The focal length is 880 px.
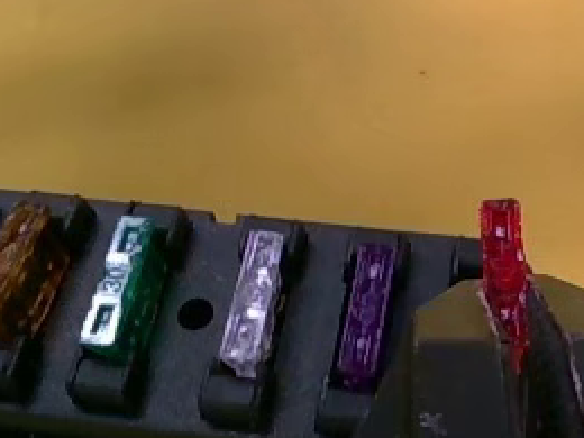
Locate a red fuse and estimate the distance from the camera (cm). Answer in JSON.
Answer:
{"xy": [497, 250], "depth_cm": 10.0}

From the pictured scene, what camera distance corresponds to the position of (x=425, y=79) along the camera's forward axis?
0.174m

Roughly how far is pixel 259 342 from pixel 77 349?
0.083ft

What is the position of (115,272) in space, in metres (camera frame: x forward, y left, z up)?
(0.122, 0.023, -0.007)

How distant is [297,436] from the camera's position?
11.3 cm

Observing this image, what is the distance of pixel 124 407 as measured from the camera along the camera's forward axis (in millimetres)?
116

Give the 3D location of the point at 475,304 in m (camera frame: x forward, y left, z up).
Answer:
(0.089, -0.019, -0.009)

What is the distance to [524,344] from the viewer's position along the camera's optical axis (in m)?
0.086

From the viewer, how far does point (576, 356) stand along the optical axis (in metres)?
0.073

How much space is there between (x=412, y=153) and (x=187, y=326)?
0.059 meters

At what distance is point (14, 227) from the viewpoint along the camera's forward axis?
4.98 inches

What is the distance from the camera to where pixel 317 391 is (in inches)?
4.57

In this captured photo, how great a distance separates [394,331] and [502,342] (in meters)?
0.042

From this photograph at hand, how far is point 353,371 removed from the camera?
112mm
